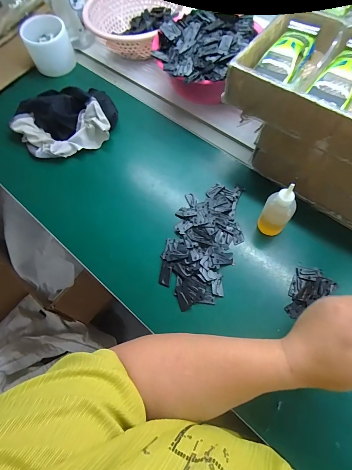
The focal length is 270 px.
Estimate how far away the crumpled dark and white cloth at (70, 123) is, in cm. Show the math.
Edge pixels: (13, 131), (114, 103)
True span ≈ 19.1 cm
Span in the image = √((114 − 13)² + (131 − 103)²) = 105 px
Depth = focal length × true span / span in the image = 270 × 19.1 / 105 = 49.1 cm
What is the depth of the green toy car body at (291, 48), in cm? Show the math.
Edge pixels: (311, 24), (270, 79)
True span ≈ 9.2 cm
Span in the image = √((311 − 270)² + (79 − 24)²) = 69 px
Depth = focal length × true span / span in the image = 270 × 9.2 / 69 = 36.0 cm
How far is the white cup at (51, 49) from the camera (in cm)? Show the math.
Edge pixels: (34, 15), (64, 75)
True span ≈ 13.7 cm
Span in the image = √((64 − 34)² + (75 − 15)²) = 67 px
Depth = focal length × true span / span in the image = 270 × 13.7 / 67 = 55.2 cm
